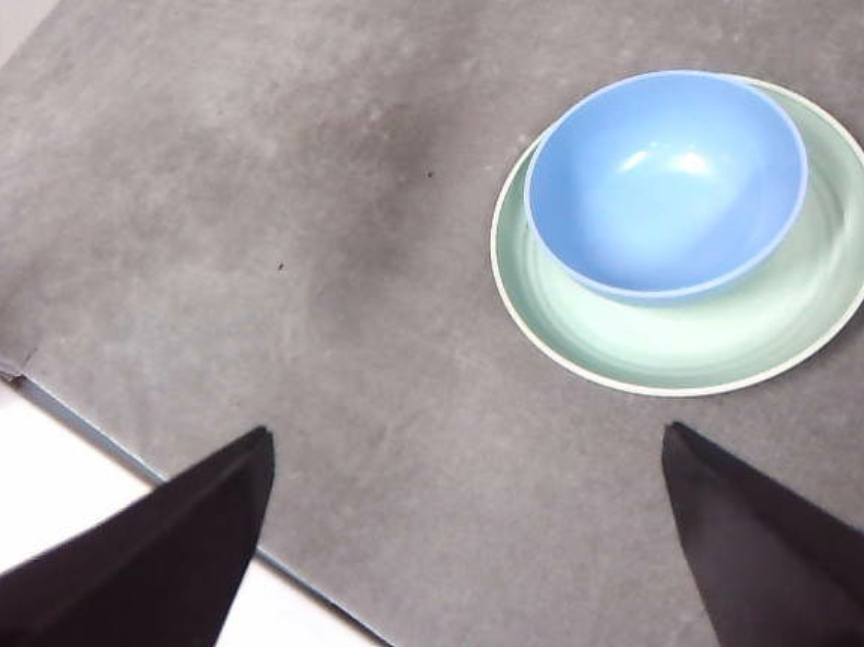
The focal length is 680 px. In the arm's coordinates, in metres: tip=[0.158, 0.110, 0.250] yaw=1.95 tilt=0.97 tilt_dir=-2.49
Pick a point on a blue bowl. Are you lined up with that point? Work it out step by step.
Blue bowl: pixel (666, 181)
Going straight down, the gripper lands at: (650, 600)
Offset right in the picture ≈ 0.040 m
Offset up in the picture ≈ 0.224 m
Picture right, in the arm's axes = (cos(yaw), sin(yaw)) = (cos(1.95), sin(1.95)) = (-0.370, 0.929)
Picture up, in the arm's axes = (-sin(yaw), cos(yaw)) = (-0.929, -0.370)
Move = offset right · picture right + offset up · picture up = 0.040 · (-0.370, 0.929) + 0.224 · (-0.929, -0.370) = (-0.223, -0.046) m
Target = tip + move = (0.158, 0.110) + (-0.223, -0.046) = (-0.065, 0.064) m
Length of the move = √((-0.223)² + (-0.046)²) = 0.228 m
Lined up (within 0.02 m)? 0.228 ≥ 0.02, so no
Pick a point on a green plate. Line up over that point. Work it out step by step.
Green plate: pixel (818, 319)
Going straight down, the gripper lands at: (650, 600)
Offset right in the picture ≈ 0.097 m
Offset up in the picture ≈ 0.119 m
Picture right, in the arm's axes = (cos(yaw), sin(yaw)) = (cos(1.95), sin(1.95)) = (-0.370, 0.929)
Picture up, in the arm's axes = (-sin(yaw), cos(yaw)) = (-0.929, -0.370)
Move = offset right · picture right + offset up · picture up = 0.097 · (-0.370, 0.929) + 0.119 · (-0.929, -0.370) = (-0.146, 0.046) m
Target = tip + move = (0.158, 0.110) + (-0.146, 0.046) = (0.012, 0.156) m
Length of the move = √((-0.146)² + 0.046²) = 0.153 m
Already lined up (within 0.02 m)? 0.153 ≥ 0.02, so no
